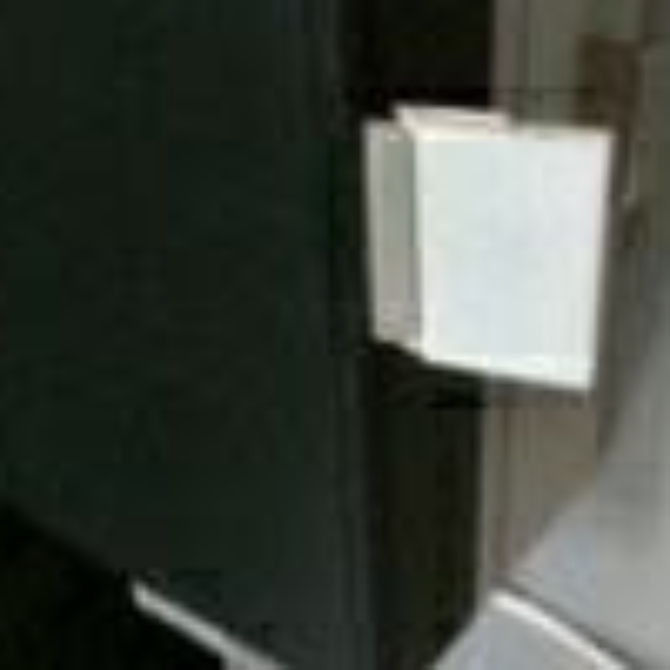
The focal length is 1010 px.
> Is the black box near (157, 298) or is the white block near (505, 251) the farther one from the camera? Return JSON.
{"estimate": "black box"}
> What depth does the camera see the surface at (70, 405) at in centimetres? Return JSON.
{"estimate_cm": 26.3}
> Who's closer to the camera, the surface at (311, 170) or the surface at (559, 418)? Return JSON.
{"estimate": "surface at (311, 170)"}
